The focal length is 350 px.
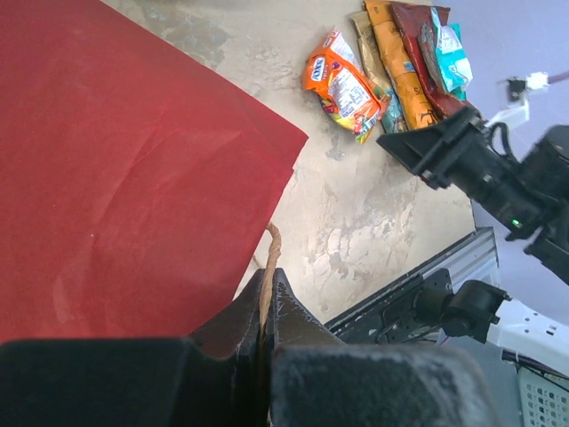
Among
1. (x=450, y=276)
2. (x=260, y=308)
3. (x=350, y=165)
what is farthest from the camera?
(x=450, y=276)

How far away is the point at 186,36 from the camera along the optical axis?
42.2cm

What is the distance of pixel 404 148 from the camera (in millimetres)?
447

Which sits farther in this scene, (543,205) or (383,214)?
(383,214)

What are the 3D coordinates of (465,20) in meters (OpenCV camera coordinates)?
(0.362, -0.403, 0.701)

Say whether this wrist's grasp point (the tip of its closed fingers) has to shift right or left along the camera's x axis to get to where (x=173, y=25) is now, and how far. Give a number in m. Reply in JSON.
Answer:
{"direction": "left", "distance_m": 0.131}

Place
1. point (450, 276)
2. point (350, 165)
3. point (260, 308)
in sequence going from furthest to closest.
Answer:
point (450, 276), point (350, 165), point (260, 308)

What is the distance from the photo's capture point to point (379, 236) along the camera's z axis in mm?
604

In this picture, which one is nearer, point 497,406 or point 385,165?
point 385,165

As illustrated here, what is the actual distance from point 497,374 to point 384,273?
1.488 ft

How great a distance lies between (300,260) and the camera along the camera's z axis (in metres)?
0.513

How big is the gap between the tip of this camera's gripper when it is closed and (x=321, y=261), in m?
0.392

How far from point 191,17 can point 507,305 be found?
59.5cm

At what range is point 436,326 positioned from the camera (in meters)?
0.607

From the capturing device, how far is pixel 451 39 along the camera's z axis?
1.882 ft

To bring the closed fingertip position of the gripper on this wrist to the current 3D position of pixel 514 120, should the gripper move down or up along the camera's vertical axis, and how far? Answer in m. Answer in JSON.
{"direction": "up", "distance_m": 0.139}

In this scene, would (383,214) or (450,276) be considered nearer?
(383,214)

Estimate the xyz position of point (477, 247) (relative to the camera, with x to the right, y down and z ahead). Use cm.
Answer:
(42.1, 6.9, 76.5)

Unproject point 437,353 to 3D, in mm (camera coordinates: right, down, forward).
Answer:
(14, 13, 32)

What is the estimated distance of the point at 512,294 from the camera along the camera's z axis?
801 millimetres

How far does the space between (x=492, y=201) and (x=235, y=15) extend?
0.400m

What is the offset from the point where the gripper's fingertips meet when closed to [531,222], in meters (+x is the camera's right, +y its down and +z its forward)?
(0.268, -0.018, 0.219)

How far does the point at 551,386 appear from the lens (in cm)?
76.4

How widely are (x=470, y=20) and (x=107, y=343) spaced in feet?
2.848

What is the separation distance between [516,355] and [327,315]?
21.91 inches

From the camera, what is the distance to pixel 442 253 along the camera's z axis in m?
0.704

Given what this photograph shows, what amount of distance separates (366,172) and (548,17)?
419 mm
